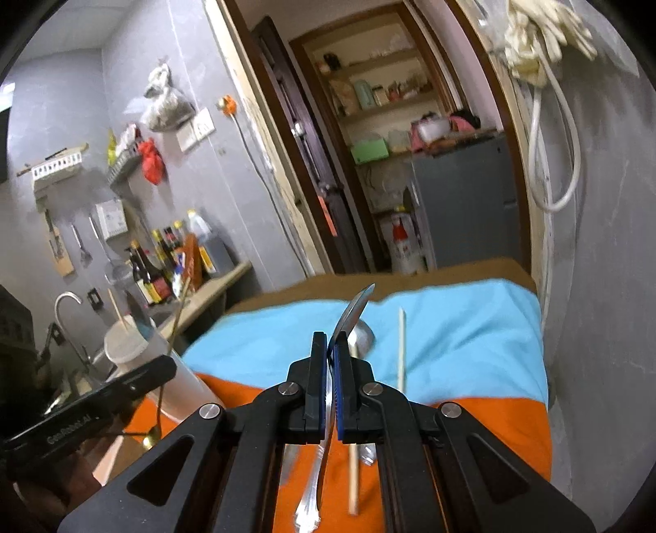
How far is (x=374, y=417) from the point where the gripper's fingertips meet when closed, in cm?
6.1

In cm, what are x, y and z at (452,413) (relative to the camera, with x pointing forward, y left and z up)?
(6.4, -4.1, -4.5)

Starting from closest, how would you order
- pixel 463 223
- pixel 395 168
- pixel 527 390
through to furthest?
1. pixel 527 390
2. pixel 463 223
3. pixel 395 168

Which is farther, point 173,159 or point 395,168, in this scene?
point 395,168

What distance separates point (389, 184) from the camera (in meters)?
1.800

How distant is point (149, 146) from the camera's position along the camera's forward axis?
0.704m

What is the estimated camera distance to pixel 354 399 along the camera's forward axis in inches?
3.01

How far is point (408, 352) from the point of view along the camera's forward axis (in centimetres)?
24.0

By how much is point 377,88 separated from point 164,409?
209.5cm

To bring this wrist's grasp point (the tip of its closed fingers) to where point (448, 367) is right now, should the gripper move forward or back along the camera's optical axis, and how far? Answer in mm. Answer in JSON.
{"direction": "forward", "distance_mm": 79}

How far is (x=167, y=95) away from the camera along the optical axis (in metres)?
0.555

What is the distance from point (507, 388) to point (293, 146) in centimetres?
81.9

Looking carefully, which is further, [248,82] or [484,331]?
[248,82]

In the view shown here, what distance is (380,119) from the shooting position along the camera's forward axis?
1641 mm

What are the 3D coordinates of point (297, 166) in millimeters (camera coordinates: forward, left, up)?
(750, 89, 341)

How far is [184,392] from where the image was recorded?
0.707 ft

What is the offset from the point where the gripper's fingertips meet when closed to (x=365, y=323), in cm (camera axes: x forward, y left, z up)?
(16.2, -4.7, -2.2)

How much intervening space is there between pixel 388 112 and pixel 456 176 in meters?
1.126

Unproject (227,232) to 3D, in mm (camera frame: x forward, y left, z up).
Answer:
(838, 347, 145)

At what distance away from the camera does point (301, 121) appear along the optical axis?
1.229m

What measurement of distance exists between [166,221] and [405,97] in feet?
5.719

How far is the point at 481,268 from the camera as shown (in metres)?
0.297

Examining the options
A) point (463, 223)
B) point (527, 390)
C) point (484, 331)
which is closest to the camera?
point (527, 390)

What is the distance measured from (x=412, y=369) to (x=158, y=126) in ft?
3.159

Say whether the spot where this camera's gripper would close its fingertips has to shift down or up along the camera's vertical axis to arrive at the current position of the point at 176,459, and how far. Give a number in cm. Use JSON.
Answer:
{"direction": "down", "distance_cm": 1.7}

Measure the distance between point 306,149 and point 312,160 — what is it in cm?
7.5

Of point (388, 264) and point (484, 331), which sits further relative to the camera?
point (388, 264)
